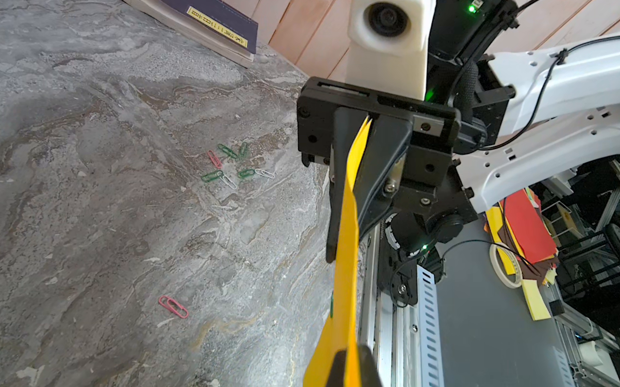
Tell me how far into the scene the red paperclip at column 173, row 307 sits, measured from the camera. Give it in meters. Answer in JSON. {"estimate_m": 0.310}
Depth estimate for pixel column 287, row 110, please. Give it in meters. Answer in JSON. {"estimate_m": 0.529}
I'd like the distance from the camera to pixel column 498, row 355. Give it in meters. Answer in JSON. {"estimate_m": 0.500}
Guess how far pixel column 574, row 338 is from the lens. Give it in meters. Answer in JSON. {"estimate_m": 0.664}
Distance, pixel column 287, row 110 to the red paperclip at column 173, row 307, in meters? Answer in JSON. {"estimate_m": 0.320}
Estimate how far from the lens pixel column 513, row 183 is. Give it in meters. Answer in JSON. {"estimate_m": 0.385}
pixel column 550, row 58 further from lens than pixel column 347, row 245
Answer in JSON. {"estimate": true}
